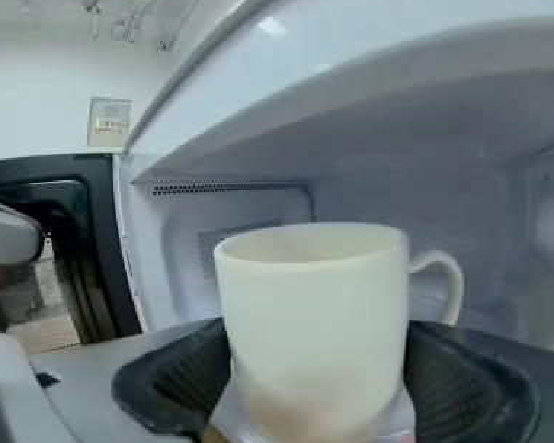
1. Does point <199, 189> appear deeper in the image than point <198, 22>? Write 1 for yes and 0 for no.
0
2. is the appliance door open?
yes, it's open
3. Which sits closer to the camera, point <119, 169> or point <215, 224>, in this frame?
Point <119, 169>, by the look of it.
4. What's the camera's distance to point <125, 177>, in inches?
I'd say 6.6 inches.
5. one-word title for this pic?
Gripping
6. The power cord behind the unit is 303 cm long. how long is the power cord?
303 cm
7. How far back is point <124, 115> relative to the cup @ <317, 320>, as seen by the camera, in inches?
Around 78.1 inches deeper.
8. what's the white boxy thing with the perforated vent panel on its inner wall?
a microwave interior
